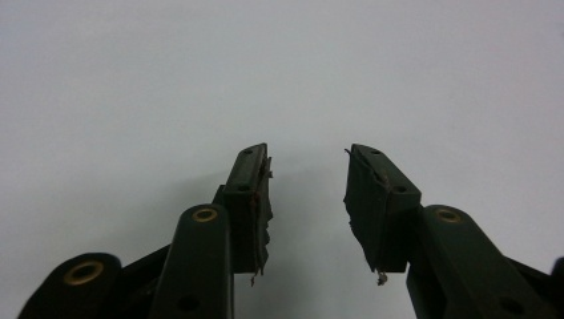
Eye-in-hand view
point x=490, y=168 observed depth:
16.8 centimetres
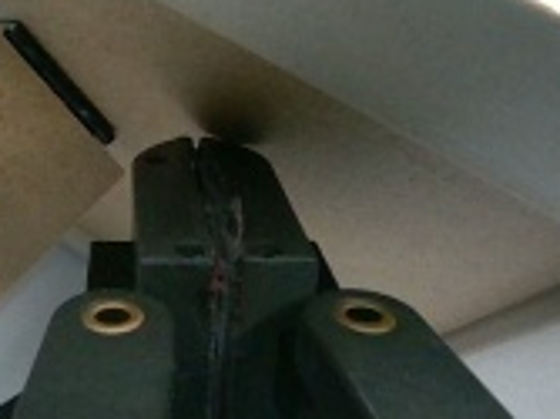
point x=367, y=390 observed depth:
6.6 centimetres
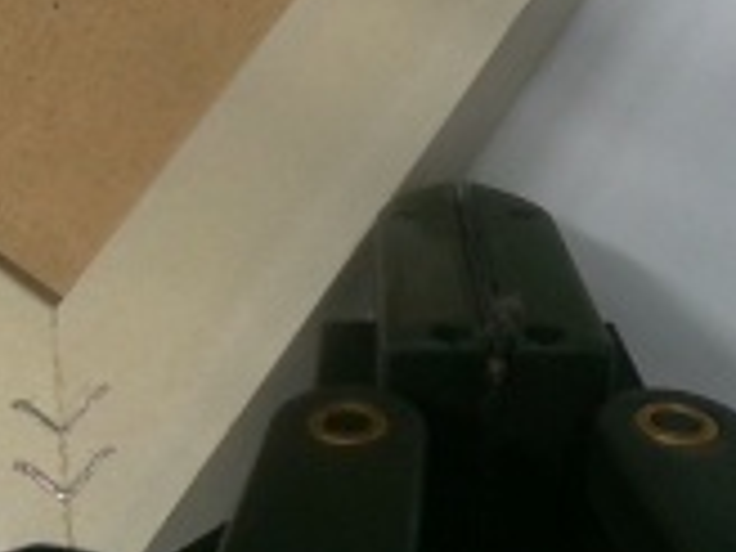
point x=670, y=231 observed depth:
11.8 centimetres
